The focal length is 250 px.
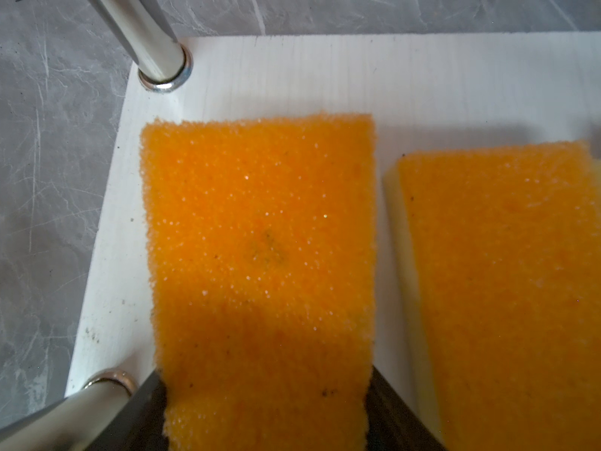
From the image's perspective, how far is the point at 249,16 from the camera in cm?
22.2

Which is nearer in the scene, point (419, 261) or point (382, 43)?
point (419, 261)

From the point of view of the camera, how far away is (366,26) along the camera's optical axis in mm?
225

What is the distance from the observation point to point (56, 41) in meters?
0.21

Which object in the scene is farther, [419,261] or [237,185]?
[419,261]

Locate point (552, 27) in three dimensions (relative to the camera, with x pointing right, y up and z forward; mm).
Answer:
(206, 152, 234)

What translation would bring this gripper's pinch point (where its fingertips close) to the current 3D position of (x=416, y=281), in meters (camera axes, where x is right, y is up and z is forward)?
(0.054, 0.029, 0.007)

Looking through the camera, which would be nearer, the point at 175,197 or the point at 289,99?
the point at 175,197

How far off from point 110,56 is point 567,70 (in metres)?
0.32

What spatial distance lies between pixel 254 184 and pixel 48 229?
0.722ft

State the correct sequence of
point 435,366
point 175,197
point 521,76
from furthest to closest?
point 521,76 > point 435,366 > point 175,197

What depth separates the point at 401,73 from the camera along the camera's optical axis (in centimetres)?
14.0

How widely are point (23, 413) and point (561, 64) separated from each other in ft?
1.23

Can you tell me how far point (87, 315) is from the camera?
10.6 centimetres

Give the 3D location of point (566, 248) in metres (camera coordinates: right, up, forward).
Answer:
(0.094, -0.008, 0.103)

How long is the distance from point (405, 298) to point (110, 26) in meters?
0.17

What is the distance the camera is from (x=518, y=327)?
9.6 centimetres

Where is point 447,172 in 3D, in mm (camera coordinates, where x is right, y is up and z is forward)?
(57, 20, 107)

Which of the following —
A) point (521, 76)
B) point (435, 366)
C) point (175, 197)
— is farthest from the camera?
point (521, 76)

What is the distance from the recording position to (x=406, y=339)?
11.4cm

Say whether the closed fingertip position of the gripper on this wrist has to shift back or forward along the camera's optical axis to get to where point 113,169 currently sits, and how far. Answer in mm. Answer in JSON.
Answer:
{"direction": "forward", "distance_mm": 25}

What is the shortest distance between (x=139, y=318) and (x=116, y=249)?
3.4 cm

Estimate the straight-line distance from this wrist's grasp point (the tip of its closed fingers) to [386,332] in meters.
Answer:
0.05

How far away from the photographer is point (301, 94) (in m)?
0.13

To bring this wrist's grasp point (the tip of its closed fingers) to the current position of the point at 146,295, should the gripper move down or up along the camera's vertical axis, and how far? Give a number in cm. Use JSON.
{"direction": "up", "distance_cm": 1.9}

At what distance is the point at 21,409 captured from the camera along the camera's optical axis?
0.15 metres

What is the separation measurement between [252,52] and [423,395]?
17.2 cm
